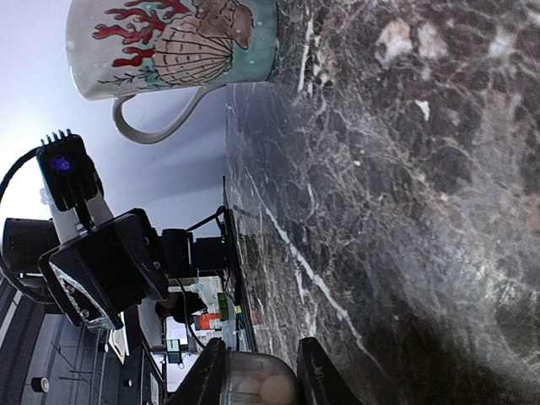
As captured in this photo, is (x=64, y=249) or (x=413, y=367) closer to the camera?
(x=413, y=367)

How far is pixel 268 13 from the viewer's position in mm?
162

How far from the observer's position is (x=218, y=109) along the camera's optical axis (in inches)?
22.99

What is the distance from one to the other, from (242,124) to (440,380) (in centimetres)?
32.7

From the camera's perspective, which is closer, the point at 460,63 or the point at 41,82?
the point at 460,63

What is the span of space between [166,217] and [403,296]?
707 mm

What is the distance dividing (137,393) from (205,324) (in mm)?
4158

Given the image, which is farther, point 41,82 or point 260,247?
point 41,82

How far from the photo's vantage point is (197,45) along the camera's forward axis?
16.0 centimetres

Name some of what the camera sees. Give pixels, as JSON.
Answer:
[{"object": "small clear jar", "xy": [254, 385]}]

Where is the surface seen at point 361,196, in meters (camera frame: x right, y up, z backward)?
(0.032, 0.002, -0.090)

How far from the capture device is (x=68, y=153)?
0.541 feet

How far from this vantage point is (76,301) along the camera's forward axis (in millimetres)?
168

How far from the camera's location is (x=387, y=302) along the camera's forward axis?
0.252ft

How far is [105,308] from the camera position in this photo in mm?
132

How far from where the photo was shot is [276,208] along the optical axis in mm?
203

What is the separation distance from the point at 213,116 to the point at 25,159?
453 mm

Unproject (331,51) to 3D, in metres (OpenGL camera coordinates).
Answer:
(0.027, 0.060, -0.101)
